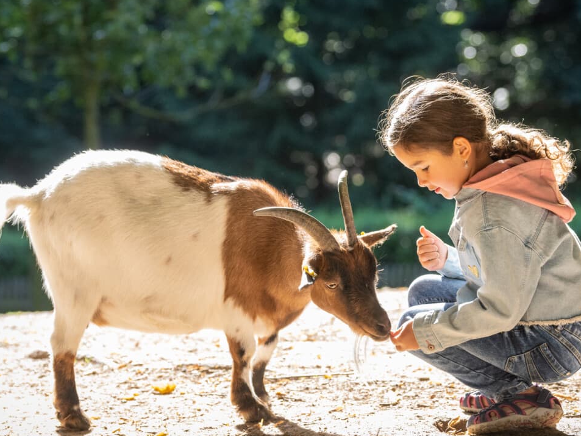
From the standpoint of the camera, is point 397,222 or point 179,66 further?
point 397,222

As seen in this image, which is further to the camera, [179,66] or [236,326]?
[179,66]

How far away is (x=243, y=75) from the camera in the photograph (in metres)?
20.6

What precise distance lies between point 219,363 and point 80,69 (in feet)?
26.4

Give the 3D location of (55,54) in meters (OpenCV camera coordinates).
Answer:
(-3.41, -2.37, 12.99)

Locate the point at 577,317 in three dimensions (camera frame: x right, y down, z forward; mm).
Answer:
(1131, 392, 3495)

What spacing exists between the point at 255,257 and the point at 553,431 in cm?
163

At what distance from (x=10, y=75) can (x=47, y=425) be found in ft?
63.7

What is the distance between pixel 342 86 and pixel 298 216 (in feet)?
55.4

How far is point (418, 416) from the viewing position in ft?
13.9

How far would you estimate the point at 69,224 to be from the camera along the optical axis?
435 centimetres

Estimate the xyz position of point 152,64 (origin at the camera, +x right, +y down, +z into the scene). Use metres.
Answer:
(-1.93, -2.15, 12.55)

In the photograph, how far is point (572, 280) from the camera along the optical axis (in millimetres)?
3490

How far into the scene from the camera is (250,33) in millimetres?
13572

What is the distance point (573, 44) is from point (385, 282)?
12221 mm

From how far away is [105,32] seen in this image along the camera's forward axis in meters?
12.0

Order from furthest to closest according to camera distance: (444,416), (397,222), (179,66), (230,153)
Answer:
1. (230,153)
2. (397,222)
3. (179,66)
4. (444,416)

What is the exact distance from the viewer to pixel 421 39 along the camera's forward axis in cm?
2017

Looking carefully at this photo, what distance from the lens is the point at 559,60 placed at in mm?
23095

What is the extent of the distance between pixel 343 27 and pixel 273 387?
16145 millimetres

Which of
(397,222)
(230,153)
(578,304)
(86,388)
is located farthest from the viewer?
(230,153)

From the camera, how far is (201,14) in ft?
42.5

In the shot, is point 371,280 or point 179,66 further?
point 179,66
